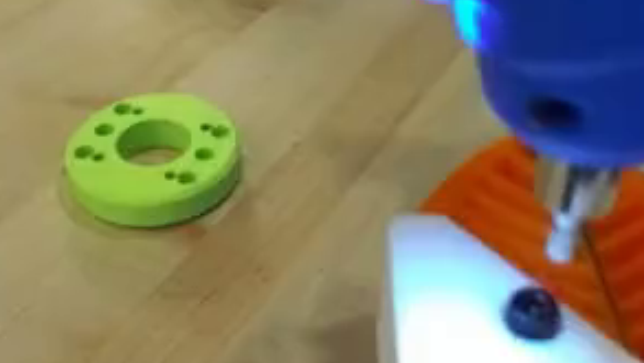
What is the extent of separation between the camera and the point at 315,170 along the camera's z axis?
1.419ft

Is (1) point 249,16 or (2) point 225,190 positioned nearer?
(2) point 225,190

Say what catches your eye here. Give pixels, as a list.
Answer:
- dark screw (530, 313)

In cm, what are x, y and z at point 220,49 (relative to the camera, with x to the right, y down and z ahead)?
(-6.6, -8.6, 52.0)

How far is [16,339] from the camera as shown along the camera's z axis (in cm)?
34.8

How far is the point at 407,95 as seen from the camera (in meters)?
0.487

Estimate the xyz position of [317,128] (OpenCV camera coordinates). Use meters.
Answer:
(-0.002, -0.031, 0.461)

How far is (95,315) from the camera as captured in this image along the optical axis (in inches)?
14.10

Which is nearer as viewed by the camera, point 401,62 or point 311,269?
point 311,269

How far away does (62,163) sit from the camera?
1.419 ft

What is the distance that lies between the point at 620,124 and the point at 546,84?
0.012 meters

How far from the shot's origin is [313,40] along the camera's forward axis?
530 mm

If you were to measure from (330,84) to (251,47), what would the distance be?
66mm

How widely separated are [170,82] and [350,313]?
0.205 m

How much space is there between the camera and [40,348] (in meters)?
0.345

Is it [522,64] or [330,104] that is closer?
[522,64]

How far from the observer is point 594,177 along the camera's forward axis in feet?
0.390

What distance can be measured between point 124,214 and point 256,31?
195mm
